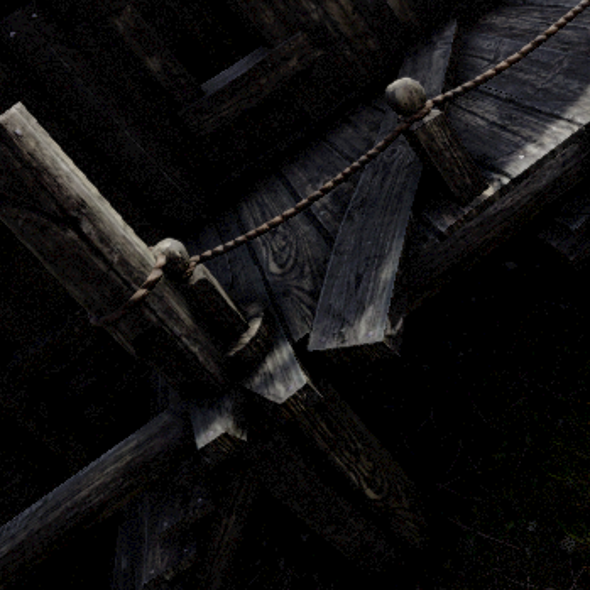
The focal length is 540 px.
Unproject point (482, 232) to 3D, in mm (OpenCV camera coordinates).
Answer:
(1076, -368, 3040)

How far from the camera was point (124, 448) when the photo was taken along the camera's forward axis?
331 cm

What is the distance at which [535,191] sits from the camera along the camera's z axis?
3012 mm

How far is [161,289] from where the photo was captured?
2.86m

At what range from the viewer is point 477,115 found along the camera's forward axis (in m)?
3.58

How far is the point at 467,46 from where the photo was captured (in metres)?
4.27

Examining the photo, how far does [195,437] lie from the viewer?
9.81 feet

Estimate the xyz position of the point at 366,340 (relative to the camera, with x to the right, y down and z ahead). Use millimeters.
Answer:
(357, 210, 2742)

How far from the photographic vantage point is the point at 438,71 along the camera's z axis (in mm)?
4056

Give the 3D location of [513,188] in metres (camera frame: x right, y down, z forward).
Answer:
(1.25, -0.61, 2.99)

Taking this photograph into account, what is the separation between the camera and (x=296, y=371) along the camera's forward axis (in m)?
2.91

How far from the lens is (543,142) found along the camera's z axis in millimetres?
3017
